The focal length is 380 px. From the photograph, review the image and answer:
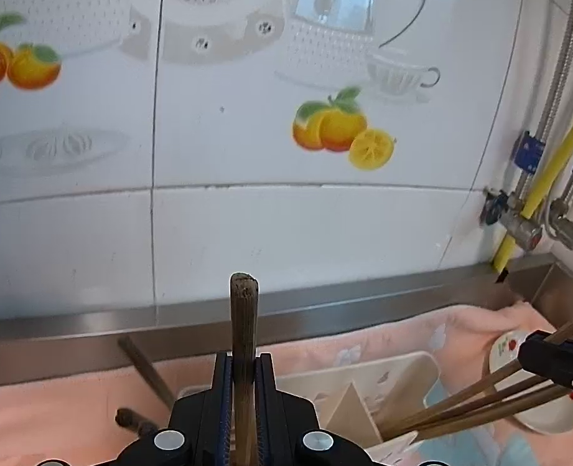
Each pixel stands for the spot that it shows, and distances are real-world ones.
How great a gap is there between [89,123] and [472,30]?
1.055 feet

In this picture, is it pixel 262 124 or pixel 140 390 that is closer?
pixel 262 124

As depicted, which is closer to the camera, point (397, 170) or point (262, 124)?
point (262, 124)

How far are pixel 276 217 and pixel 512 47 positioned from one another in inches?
11.89

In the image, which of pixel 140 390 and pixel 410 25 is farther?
pixel 140 390

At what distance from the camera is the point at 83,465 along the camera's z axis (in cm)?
26.0

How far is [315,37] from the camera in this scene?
0.24m

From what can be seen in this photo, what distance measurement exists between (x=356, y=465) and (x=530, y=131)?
17.86 inches

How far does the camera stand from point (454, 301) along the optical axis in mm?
453

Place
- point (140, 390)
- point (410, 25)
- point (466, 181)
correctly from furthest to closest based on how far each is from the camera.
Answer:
point (466, 181)
point (140, 390)
point (410, 25)

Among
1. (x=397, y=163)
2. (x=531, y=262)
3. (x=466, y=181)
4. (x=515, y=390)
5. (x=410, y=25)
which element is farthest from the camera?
(x=531, y=262)

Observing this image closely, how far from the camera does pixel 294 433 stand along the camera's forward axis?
7.9 cm

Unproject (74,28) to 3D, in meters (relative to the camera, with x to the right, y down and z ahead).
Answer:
(-0.119, -0.124, 0.177)

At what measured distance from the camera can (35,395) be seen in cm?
25.9

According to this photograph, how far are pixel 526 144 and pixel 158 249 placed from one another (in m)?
0.39

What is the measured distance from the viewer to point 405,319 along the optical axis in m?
0.42

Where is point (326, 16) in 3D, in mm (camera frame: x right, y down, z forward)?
(31, -151, 236)

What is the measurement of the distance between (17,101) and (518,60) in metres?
0.44

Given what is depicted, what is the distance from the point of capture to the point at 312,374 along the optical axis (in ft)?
0.82

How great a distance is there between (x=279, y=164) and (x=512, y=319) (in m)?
0.44

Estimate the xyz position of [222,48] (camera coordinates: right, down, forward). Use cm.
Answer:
(-3.8, -11.9, 22.3)

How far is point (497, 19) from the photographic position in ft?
0.93

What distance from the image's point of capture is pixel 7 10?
150 mm
